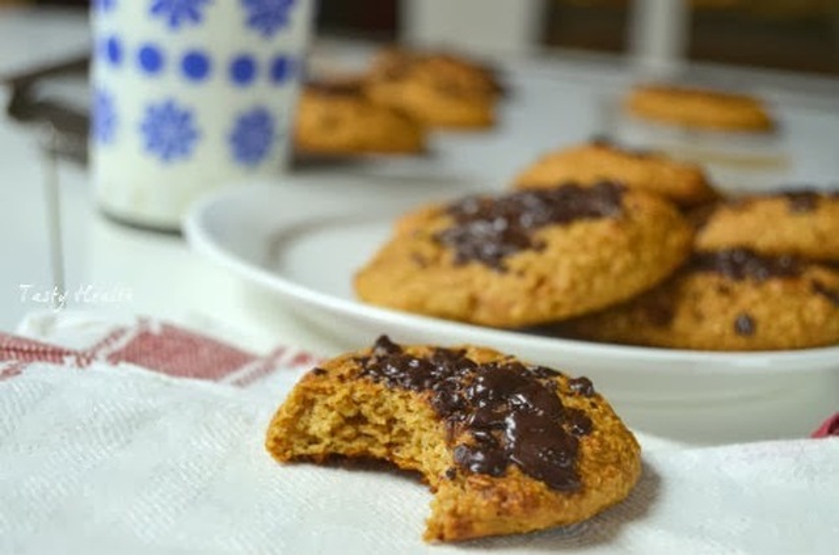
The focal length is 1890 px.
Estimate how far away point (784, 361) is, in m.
0.39
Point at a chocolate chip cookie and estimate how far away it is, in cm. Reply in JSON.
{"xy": [466, 433], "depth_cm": 33.2}
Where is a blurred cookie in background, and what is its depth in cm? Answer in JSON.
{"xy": [527, 256], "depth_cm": 41.3}
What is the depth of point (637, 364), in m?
0.39
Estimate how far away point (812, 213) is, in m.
0.44
